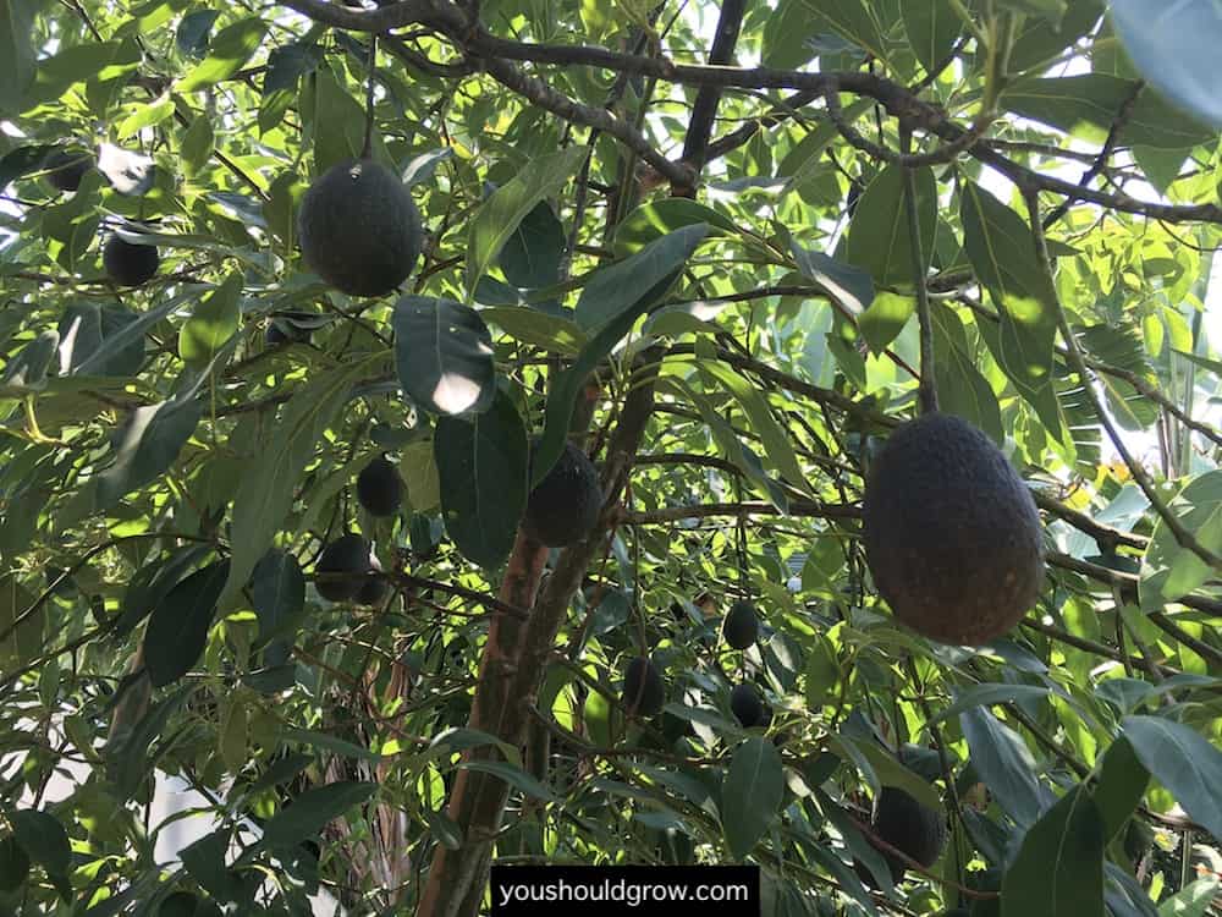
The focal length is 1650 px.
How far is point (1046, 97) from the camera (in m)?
0.795
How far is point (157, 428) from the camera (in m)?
0.845
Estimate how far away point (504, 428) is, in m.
0.854
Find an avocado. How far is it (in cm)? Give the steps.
Location: (952, 532)
Endpoints: (918, 419), (984, 642)
Size in pixels = sqrt((984 - 918)^2 + (642 - 419)^2) = 233 px
Actual size ≈ 10.2 cm
Distance from the camera = focal length * actual size / size in pixels = 1650 * 10.2 / 233 = 72.2 cm
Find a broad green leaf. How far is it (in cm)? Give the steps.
Location: (1014, 297)
Endpoints: (978, 185), (1058, 439)
Size in pixels = sqrt((1058 - 978)^2 + (439 - 185)^2) = 266 px
Actual size ≈ 13.8 cm
Distance from the camera = focal length * actual size / size in pixels = 1650 * 13.8 / 266 = 85.6 cm
